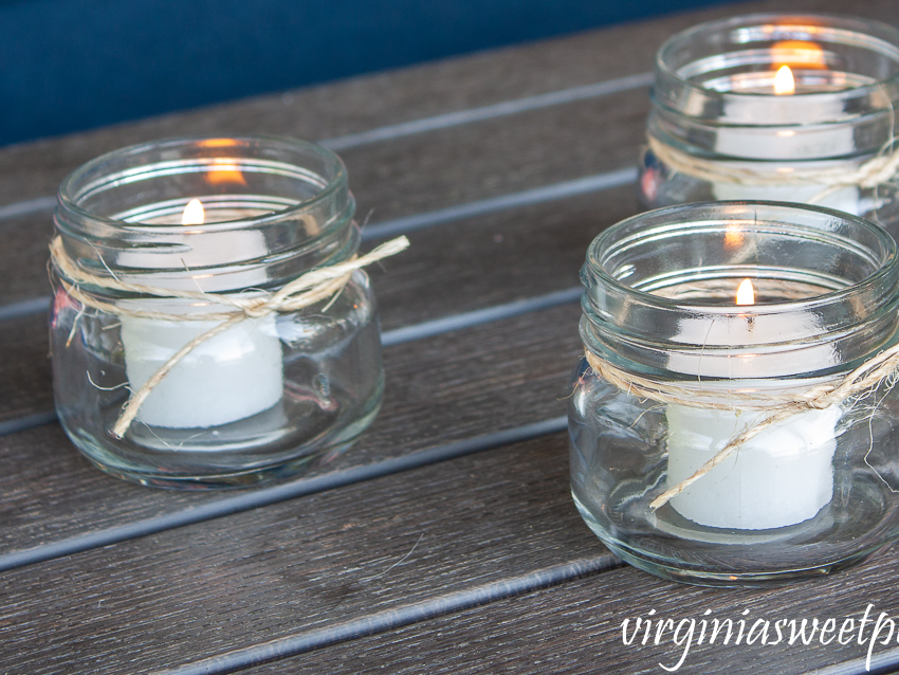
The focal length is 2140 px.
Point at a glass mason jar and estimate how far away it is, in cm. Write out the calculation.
Location: (737, 383)
Endpoints: (725, 202), (766, 580)
Span in the image = √((766 - 725)² + (580 - 202)²) = 380 px
True span ≈ 8.2 cm
Distance = focal length × true span / span in the image = 2140 × 8.2 / 380 = 46.2 cm
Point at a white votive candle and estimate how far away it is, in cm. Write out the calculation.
Location: (760, 460)
Endpoints: (748, 528), (750, 280)
Span in the image = √((750 - 748)² + (528 - 280)²) = 248 px
True span ≈ 5.3 cm
Distance = focal length × true span / span in the image = 2140 × 5.3 / 248 = 45.7 cm
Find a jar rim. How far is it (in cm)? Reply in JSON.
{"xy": [718, 217], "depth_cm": 48.4}
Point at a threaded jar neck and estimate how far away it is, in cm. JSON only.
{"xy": [704, 277], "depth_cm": 49.1}
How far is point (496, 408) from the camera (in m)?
0.533
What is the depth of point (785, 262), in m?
0.487
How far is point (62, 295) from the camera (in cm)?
51.4
